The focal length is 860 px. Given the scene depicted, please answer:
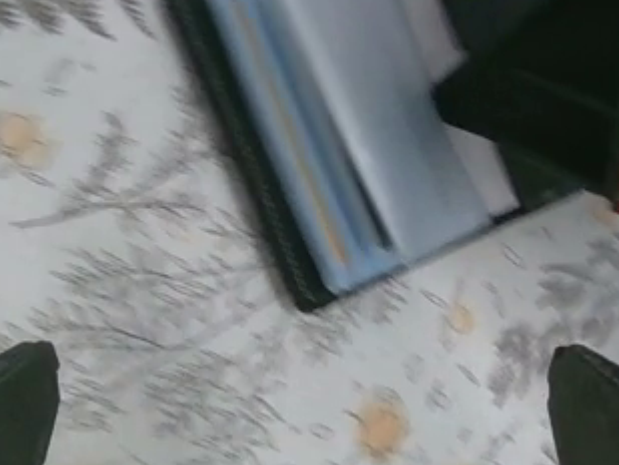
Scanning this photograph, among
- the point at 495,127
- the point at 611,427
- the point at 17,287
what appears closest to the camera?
the point at 611,427

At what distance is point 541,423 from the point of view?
29.0 centimetres

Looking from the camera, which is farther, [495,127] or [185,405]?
[495,127]

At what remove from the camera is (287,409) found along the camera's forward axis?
0.797 ft

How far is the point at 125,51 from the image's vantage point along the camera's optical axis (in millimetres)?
244

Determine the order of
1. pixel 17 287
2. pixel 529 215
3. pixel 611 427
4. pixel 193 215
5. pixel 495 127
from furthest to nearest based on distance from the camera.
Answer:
pixel 529 215 > pixel 495 127 > pixel 193 215 > pixel 17 287 > pixel 611 427

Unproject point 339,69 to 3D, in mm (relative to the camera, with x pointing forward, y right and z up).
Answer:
(269, 9, 51)

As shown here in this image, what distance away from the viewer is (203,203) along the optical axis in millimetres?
245

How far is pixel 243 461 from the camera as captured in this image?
0.763 feet

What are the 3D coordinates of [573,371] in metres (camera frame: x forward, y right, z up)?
(0.137, 0.042, -0.022)

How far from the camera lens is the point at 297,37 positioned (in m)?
0.263

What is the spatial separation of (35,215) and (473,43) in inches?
6.48

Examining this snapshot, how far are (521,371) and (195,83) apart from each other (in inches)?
5.67

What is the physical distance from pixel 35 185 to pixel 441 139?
0.131 meters

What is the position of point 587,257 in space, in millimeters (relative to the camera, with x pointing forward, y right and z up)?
(321, 104, -9)

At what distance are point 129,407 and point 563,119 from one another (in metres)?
0.146

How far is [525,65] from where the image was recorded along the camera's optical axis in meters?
0.254

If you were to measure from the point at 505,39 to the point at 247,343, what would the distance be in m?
0.117

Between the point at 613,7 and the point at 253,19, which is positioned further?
the point at 253,19

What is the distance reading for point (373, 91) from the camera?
0.274 m

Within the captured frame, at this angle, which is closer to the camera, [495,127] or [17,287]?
[17,287]

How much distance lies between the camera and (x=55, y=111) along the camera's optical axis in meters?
0.229

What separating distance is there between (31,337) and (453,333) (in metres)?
0.134
